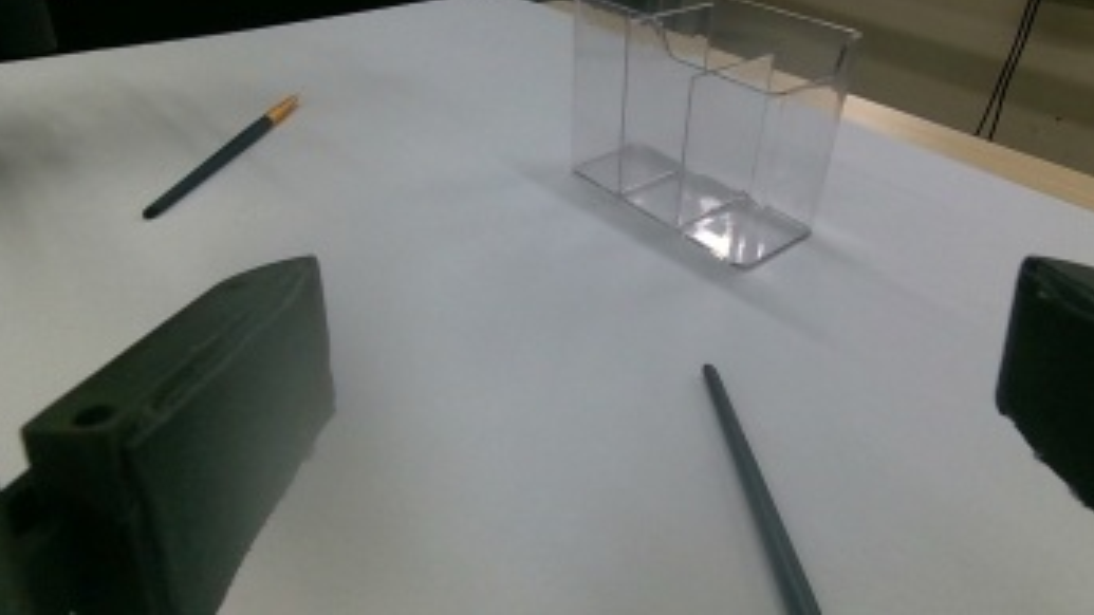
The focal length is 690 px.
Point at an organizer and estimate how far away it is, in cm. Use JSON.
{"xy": [708, 96], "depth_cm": 29.2}
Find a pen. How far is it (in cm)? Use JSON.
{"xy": [280, 112], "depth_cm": 43.3}
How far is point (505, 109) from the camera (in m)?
0.465
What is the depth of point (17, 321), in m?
0.268
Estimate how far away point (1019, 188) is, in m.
0.395
